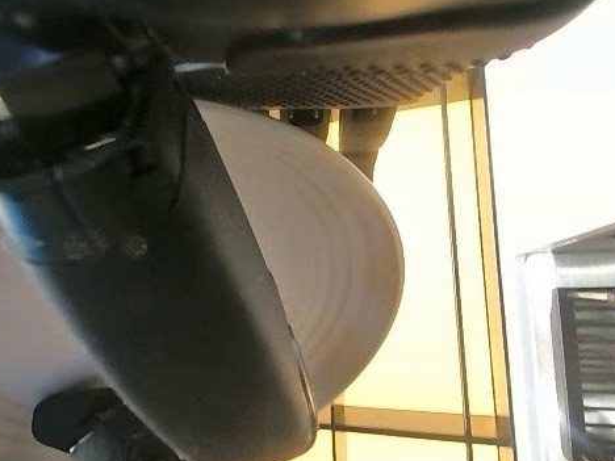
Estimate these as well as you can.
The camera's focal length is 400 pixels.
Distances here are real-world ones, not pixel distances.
> Distance, point <116, 417> to point <26, 410>?
1.3 inches.
> For point <231, 83> and point <388, 309>, which is farther from the camera?
Point <388, 309>.
> Estimate the distance from the camera to point <116, 417>.
5.3 inches.
> What is the Euclidean distance between point <21, 321> and point <388, 309>?
5.1 inches.
> Is point <301, 82> more in the foreground than point <21, 321>?
Yes.
> Which is closer to where the photo was taken from, point <26, 410> or point <347, 24>?
Point <347, 24>.
> Distance from point <231, 83> to point <347, 24>?
0.9 inches.
